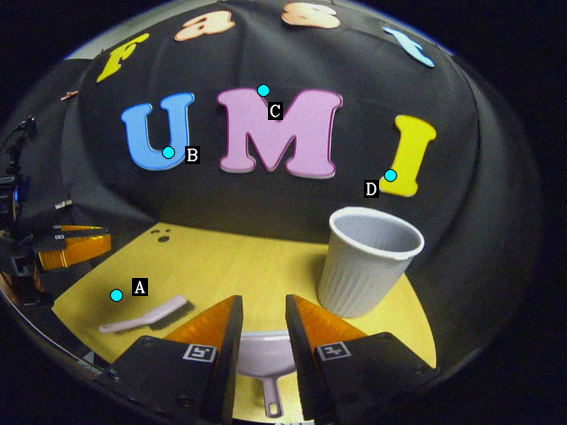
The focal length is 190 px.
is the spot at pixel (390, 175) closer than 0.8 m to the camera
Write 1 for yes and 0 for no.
1
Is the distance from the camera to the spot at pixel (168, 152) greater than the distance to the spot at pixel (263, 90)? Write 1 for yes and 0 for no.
1
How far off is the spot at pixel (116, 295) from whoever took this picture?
Roughly 0.344 m.
